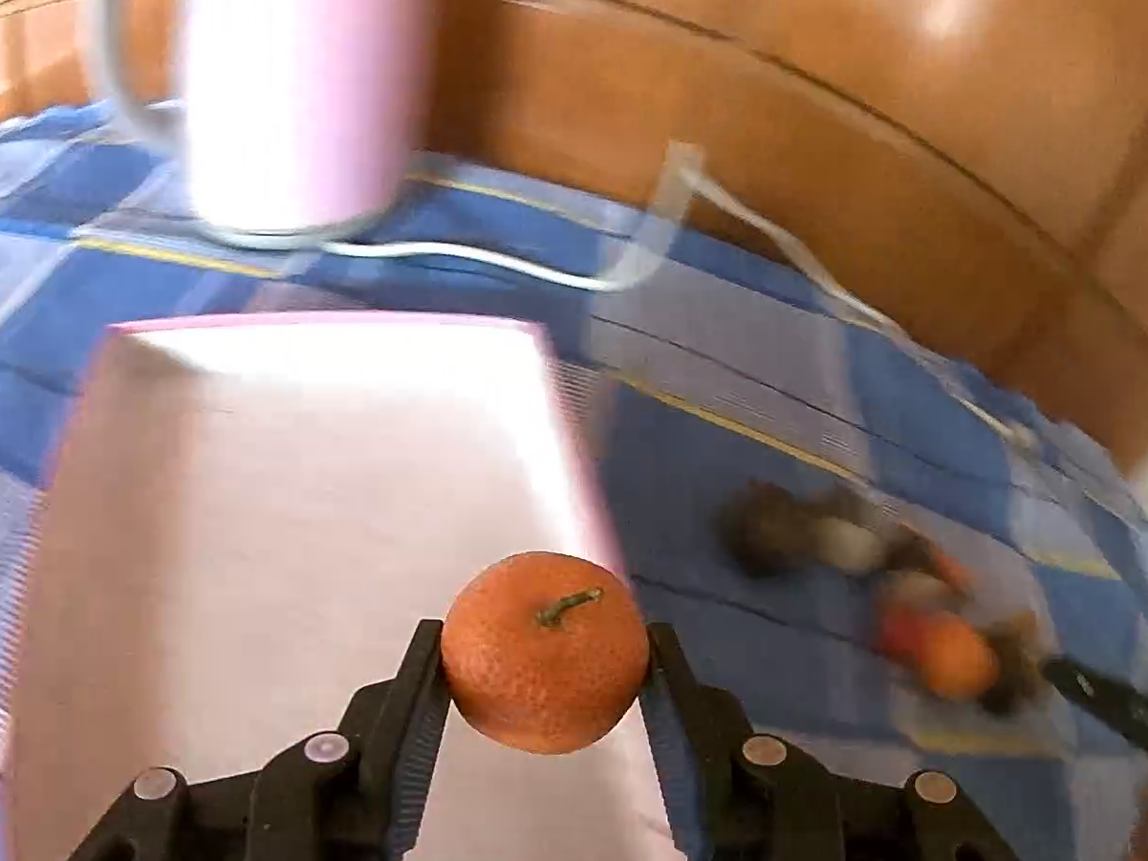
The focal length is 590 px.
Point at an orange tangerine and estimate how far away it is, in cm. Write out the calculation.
Location: (544, 650)
Edge pixels: (444, 624), (643, 680)
Apparent size = √((643 - 444)² + (680 - 624)²) = 207 px
Actual size ≈ 3.7 cm
Depth = focal length × actual size / apparent size = 590 × 3.7 / 207 = 10.5 cm
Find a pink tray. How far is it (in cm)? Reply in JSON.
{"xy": [278, 542], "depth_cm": 18.7}
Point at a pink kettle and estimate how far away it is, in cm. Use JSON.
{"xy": [297, 34], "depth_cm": 19.9}
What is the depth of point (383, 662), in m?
0.173
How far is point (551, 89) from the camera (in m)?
0.372
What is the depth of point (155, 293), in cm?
24.9
